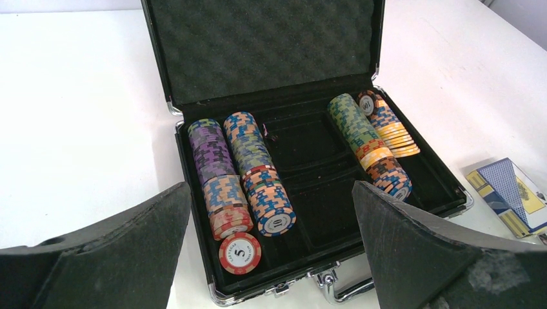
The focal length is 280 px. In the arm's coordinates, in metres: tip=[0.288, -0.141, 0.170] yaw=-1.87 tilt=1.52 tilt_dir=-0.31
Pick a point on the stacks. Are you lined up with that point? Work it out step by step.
Stacks: at (257, 174)
Where the gripper would land if lowered straight down: (255, 261)
Offset right in the image: about -0.001 m
Offset up in the image: about 0.082 m
Image right, in the arm's axes = (cos(yaw), sin(yaw)) = (cos(-1.87), sin(-1.87)) = (-0.295, -0.956)
Image up, in the arm's axes = (-sin(yaw), cos(yaw)) = (0.956, -0.295)
Move = offset right * image right + offset up * image up = -0.001 * (-0.295, -0.956) + 0.082 * (0.956, -0.295) = (0.079, -0.023) m
New position = tip + move = (0.288, -0.141) + (0.079, -0.023) = (0.367, -0.164) m
Distance to move = sqrt(0.079^2 + (-0.023)^2) = 0.082 m
Lined up (within 0.02 m)? 0.082 >= 0.02, so no
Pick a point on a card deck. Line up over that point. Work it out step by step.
Card deck: at (506, 193)
Where the gripper would land if lowered straight down: (255, 261)
Offset right in the image: about 0.311 m
Offset up in the image: about 0.090 m
Image right, in the arm's axes = (cos(yaw), sin(yaw)) = (cos(-1.87), sin(-1.87)) = (-0.295, -0.956)
Image up, in the arm's axes = (-sin(yaw), cos(yaw)) = (0.956, -0.295)
Move = offset right * image right + offset up * image up = 0.311 * (-0.295, -0.956) + 0.090 * (0.956, -0.295) = (-0.006, -0.324) m
New position = tip + move = (0.288, -0.141) + (-0.006, -0.324) = (0.282, -0.465) m
Distance to move = sqrt((-0.006)^2 + (-0.324)^2) = 0.324 m
Lined up before the move (within 0.02 m)? 0.324 >= 0.02, so no
